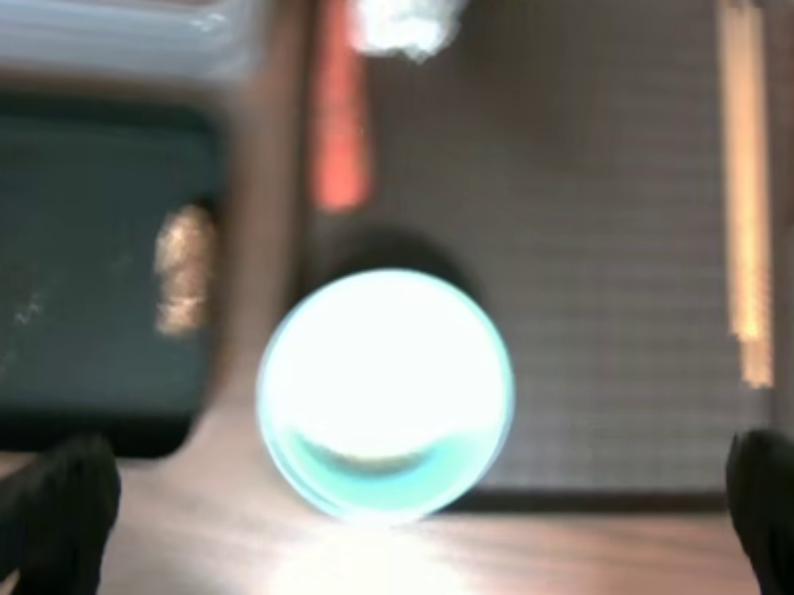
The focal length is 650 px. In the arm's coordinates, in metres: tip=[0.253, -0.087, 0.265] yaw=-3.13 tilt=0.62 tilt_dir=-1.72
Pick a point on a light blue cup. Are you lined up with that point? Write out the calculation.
Light blue cup: at (386, 389)
Spot straight below the gripper: (365, 372)
Offset right in the picture ≈ 0.012 m
Offset up in the picture ≈ -0.010 m
Picture right, in the arm's axes = (cos(yaw), sin(yaw)) = (cos(-3.13), sin(-3.13)) = (-1.000, -0.012)
Picture up, in the arm's axes = (-sin(yaw), cos(yaw)) = (0.012, -1.000)
Move = offset right × picture right + offset up × picture up = 0.012 × (-1.000, -0.012) + (-0.010) × (0.012, -1.000) = (-0.012, 0.010) m
Goal = tip + move = (0.253, -0.087) + (-0.012, 0.010) = (0.241, -0.077) m
Length of the move = √((-0.012)² + 0.010²) = 0.016 m
Lined up (within 0.02 m)? 0.016 < 0.02, so yes
